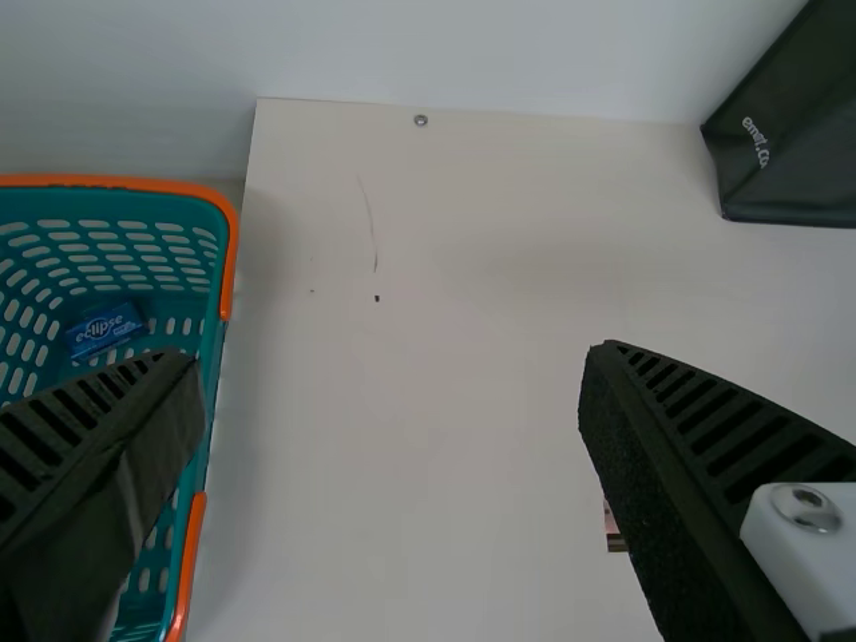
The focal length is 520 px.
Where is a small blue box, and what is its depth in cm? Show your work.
Position in the image: (111, 327)
Edges: (67, 345), (138, 314)
Size in the image = sqrt((138 - 67)^2 + (345 - 314)^2) = 77 px
Actual size: about 7.7 cm
Distance = focal length * actual size / size in the image = 520 * 7.7 / 77 = 52.0 cm
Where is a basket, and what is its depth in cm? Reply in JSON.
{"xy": [87, 241], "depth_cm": 49.2}
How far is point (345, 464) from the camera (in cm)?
41.3
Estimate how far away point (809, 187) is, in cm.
55.5
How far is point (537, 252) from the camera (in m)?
0.511
